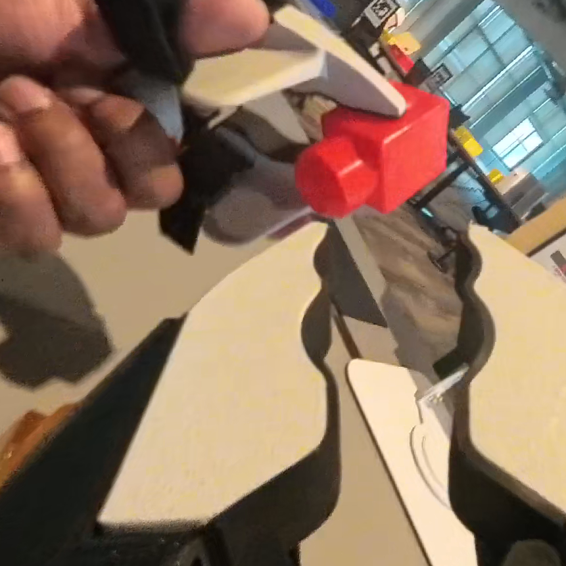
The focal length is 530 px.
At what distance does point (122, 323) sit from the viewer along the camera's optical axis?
0.342 metres

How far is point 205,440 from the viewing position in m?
0.075

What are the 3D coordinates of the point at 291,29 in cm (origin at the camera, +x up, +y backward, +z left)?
(8.7, -18.3, -0.5)

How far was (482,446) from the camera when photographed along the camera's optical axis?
67mm

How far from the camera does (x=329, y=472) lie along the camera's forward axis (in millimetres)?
76

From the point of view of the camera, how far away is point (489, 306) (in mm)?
90

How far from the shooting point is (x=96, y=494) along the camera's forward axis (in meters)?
0.071

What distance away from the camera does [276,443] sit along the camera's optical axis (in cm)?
7.3

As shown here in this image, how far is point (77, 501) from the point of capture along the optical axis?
0.233 ft

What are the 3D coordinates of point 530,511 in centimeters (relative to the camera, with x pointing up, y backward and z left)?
(-2.8, -6.1, -3.1)

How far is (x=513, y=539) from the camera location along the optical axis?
0.217 feet

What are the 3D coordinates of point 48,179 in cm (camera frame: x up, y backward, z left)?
(3.3, -18.8, 7.0)
